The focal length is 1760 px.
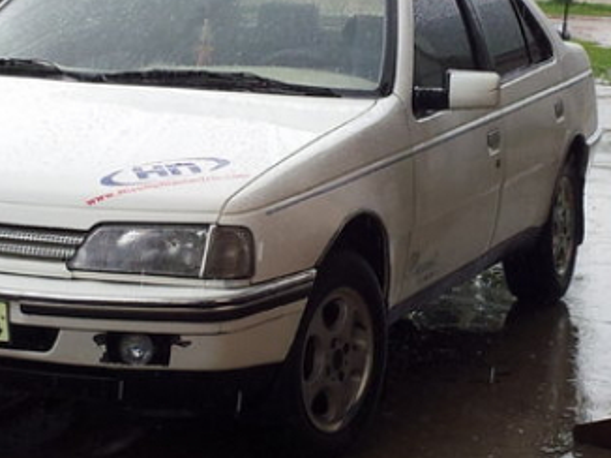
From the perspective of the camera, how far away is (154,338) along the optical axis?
15.1 feet

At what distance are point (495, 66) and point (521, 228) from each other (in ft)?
2.33

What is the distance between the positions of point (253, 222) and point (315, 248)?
0.32 metres

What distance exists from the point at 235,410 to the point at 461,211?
1580 millimetres

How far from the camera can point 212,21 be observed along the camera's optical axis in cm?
596

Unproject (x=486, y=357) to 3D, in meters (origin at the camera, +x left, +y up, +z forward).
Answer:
(-0.70, -0.49, 6.84)

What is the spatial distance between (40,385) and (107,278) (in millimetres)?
347

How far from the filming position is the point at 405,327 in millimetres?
7268

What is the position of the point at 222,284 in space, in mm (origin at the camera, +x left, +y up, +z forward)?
(219, -145, 4626)

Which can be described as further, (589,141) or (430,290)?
(589,141)

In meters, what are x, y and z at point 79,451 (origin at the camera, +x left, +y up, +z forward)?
(0.69, -0.67, 5.36)

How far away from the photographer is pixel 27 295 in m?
4.56

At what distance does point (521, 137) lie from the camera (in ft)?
22.3

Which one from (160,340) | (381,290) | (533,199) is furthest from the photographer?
(533,199)

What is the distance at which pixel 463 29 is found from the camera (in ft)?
21.4

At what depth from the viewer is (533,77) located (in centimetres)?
705

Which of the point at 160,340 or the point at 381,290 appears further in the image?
the point at 381,290

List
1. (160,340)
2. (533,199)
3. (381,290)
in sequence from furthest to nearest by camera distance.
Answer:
(533,199) → (381,290) → (160,340)

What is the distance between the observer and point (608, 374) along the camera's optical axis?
663 centimetres

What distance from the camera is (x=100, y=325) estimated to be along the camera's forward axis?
4547mm

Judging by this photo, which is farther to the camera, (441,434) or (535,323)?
(535,323)

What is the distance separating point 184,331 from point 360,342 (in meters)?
0.94

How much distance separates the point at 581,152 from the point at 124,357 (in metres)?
3.64
